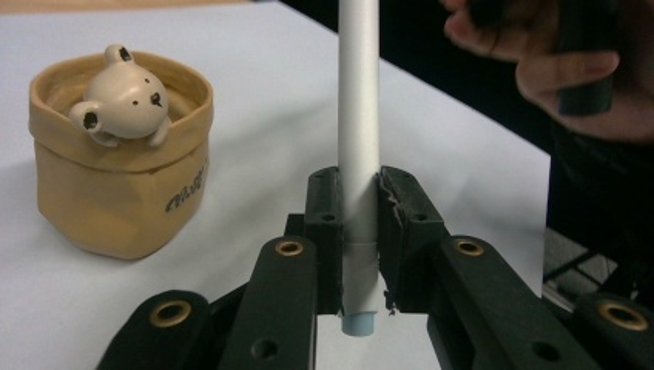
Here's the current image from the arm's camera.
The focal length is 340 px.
How far is pixel <449, 195> from where the picture was taken in meters? Digits only. 0.316
Has pixel <352, 218> got more than 0.06 m of space between it and the camera? Write 1 for yes and 0 for no. 1
Could you estimate how far the tan pouch-shaped cup is from the camera in meters? Digits only. (Use "none" if it's out of view.) 0.138
At which pixel can you see the white pen, and how far away, in meters? (Use "none" if it's out of view.) <358, 100>, 0.088 m
